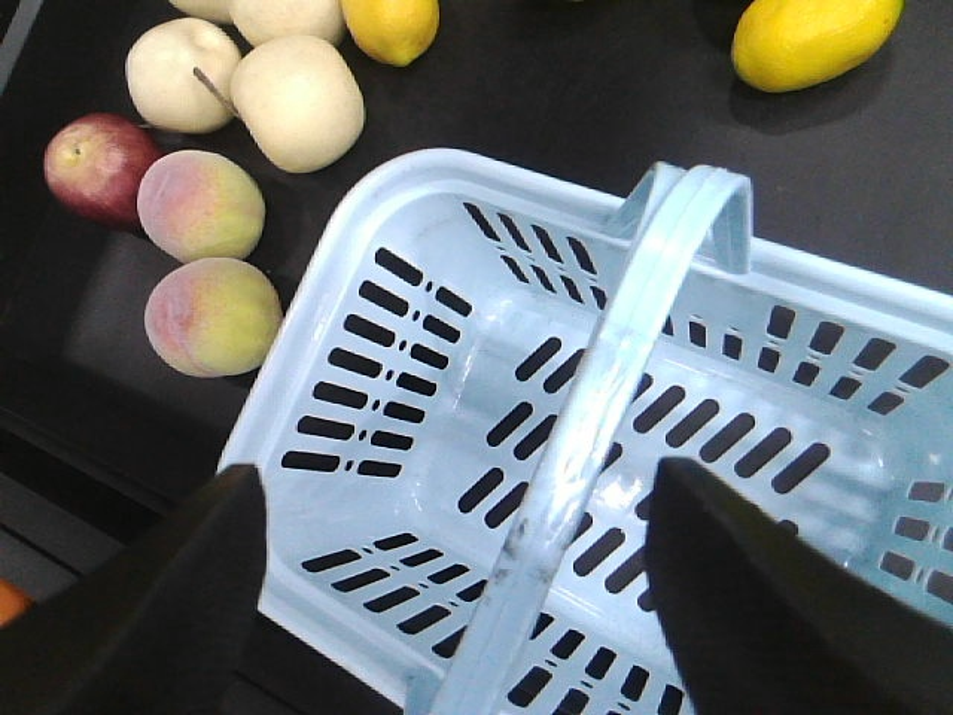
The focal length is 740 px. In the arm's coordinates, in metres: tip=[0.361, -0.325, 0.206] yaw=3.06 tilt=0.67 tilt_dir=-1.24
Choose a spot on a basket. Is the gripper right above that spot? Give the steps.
Basket: pixel (504, 335)
Spot straight below the gripper: (519, 506)
Offset right in the image ≈ -0.060 m
Offset up in the image ≈ 0.092 m
Image right, in the arm's axes = (cos(yaw), sin(yaw)) = (cos(3.06), sin(3.06)) = (-0.997, 0.082)
Image up, in the arm's axes = (-sin(yaw), cos(yaw)) = (-0.082, -0.997)
Move = offset right × image right + offset up × image up = -0.060 × (-0.997, 0.082) + 0.092 × (-0.082, -0.997) = (0.052, -0.097) m
New position = tip + move = (0.361, -0.325) + (0.052, -0.097) = (0.413, -0.422) m
Distance to move = √(0.052² + (-0.097)²) = 0.110 m
Lined up (within 0.02 m)? 0.110 ≥ 0.02, so no
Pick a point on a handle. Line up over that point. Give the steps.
Handle: pixel (676, 207)
Spot straight below the gripper: (519, 506)
Offset right in the image ≈ 0.037 m
Offset up in the image ≈ 0.067 m
Image right, in the arm's axes = (cos(yaw), sin(yaw)) = (cos(3.06), sin(3.06)) = (-0.997, 0.082)
Image up, in the arm's axes = (-sin(yaw), cos(yaw)) = (-0.082, -0.997)
Move = offset right × image right + offset up × image up = 0.037 × (-0.997, 0.082) + 0.067 × (-0.082, -0.997) = (-0.042, -0.064) m
New position = tip + move = (0.361, -0.325) + (-0.042, -0.064) = (0.319, -0.389) m
Distance to move = √((-0.042)² + (-0.064)²) = 0.077 m
Lined up to begin with (within 0.02 m)? 0.077 ≥ 0.02, so no
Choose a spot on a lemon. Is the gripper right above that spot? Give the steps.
Lemon: pixel (792, 43)
Spot straight below the gripper: (519, 506)
Offset right in the image ≈ 0.100 m
Offset up in the image ≈ 0.223 m
Image right, in the arm's axes = (cos(yaw), sin(yaw)) = (cos(3.06), sin(3.06)) = (-0.997, 0.082)
Image up, in the arm's axes = (-sin(yaw), cos(yaw)) = (-0.082, -0.997)
Move = offset right × image right + offset up × image up = 0.100 × (-0.997, 0.082) + 0.223 × (-0.082, -0.997) = (-0.118, -0.214) m
New position = tip + move = (0.361, -0.325) + (-0.118, -0.214) = (0.243, -0.539) m
Distance to move = √((-0.118)² + (-0.214)²) = 0.244 m
Lined up (within 0.02 m)? 0.244 ≥ 0.02, so no
